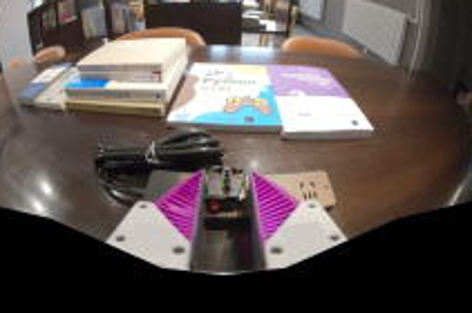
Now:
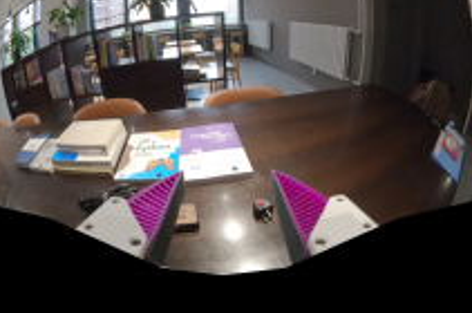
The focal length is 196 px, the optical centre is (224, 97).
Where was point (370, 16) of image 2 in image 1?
[426, 10]
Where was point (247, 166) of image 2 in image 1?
[365, 122]
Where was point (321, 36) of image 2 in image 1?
[378, 17]
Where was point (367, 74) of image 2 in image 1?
[418, 67]
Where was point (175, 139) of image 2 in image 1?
[261, 76]
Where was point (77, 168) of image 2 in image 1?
[103, 101]
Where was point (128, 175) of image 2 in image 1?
[194, 116]
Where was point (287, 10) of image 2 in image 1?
out of view
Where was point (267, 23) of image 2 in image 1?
out of view
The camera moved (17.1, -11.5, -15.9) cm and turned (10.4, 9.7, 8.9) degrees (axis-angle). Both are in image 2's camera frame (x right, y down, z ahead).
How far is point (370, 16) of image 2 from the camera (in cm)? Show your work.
In image 1: (426, 10)
Lens distortion: too large to triangulate
Estimated depth ≈ 159.7 cm
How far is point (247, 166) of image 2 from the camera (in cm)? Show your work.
In image 1: (365, 122)
Lens distortion: too large to triangulate
Estimated depth ≈ 49.8 cm
